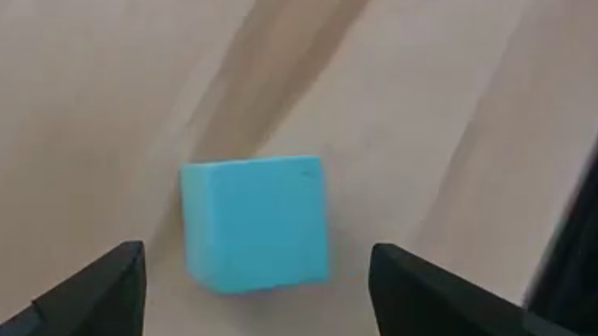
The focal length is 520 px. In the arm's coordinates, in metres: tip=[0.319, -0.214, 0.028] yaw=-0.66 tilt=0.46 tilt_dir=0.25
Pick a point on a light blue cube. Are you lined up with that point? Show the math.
Light blue cube: pixel (254, 222)
Going straight down, the gripper lands at: (249, 259)
Error right in the image ≈ 0.001 m
Error up in the image ≈ 0.008 m
Image right, in the arm's axes = (cos(yaw), sin(yaw)) = (cos(-0.66), sin(-0.66)) = (0.790, -0.613)
Image up, in the arm's axes = (-sin(yaw), cos(yaw)) = (0.613, 0.790)
Move = error right × image right + error up × image up = 0.001 × (0.790, -0.613) + 0.008 × (0.613, 0.790) = (0.006, 0.006) m
Target = tip + move = (0.319, -0.214) + (0.006, 0.006) = (0.325, -0.208) m
Length of the move = √(0.006² + 0.006²) = 0.008 m
Lined up (within 0.02 m)? 0.008 < 0.02, so yes
